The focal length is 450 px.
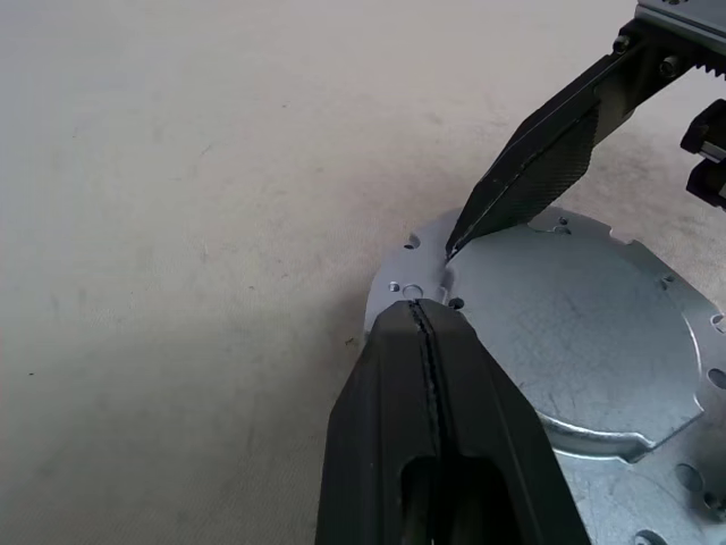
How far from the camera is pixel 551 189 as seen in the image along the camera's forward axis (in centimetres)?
13.2

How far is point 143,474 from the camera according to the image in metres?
0.112

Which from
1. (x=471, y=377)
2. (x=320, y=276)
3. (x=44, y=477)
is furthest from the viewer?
(x=320, y=276)

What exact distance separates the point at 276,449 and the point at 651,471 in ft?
0.287

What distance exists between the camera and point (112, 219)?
0.161 meters

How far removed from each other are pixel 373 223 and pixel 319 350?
0.058 metres

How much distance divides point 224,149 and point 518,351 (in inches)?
5.91

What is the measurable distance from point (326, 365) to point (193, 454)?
44mm

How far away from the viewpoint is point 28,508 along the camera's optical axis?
0.340 feet

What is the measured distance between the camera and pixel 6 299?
0.438 feet

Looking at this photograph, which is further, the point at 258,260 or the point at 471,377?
the point at 258,260

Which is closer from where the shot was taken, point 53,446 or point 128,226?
point 53,446

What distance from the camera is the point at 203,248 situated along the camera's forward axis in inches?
6.23

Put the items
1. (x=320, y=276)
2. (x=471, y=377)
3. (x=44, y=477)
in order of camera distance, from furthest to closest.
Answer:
1. (x=320, y=276)
2. (x=44, y=477)
3. (x=471, y=377)

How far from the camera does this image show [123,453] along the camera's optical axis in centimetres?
11.4

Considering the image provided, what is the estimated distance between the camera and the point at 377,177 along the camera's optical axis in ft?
0.624

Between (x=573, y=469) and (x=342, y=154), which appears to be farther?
(x=342, y=154)

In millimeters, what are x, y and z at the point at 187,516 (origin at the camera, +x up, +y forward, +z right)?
(-59, 107, -43)

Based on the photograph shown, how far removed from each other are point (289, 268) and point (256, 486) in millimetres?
71

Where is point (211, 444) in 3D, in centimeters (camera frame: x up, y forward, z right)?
(-4.5, 11.8, -4.1)

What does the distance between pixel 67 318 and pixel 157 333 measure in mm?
27

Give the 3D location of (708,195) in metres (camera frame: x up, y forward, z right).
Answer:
(0.023, 0.130, 0.101)

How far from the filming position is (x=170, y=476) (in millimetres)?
112
